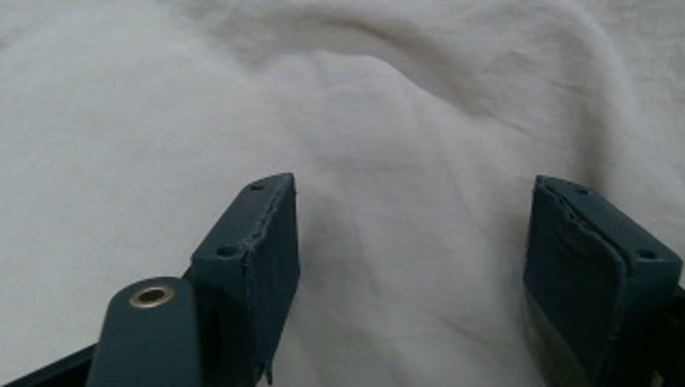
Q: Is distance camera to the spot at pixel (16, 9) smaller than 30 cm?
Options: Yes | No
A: Yes
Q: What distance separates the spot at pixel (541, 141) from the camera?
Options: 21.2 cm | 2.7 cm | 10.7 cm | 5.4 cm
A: 10.7 cm
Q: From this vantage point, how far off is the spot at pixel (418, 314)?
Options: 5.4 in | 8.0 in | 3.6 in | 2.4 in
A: 3.6 in
